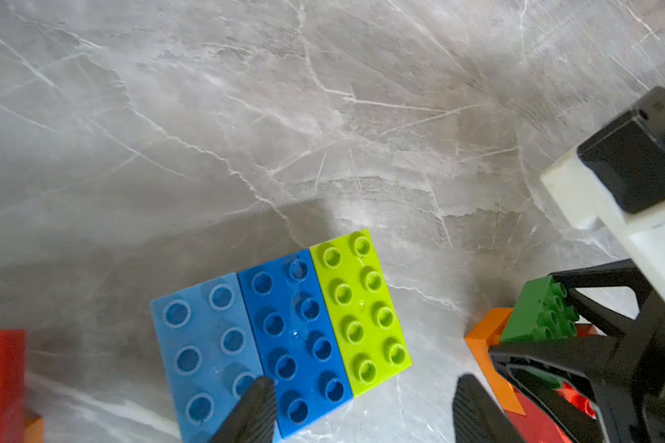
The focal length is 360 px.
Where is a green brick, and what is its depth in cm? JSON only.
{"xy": [353, 285], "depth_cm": 16.6}
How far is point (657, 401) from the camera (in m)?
0.13
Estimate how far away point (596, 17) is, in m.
0.42
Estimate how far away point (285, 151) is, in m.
0.21
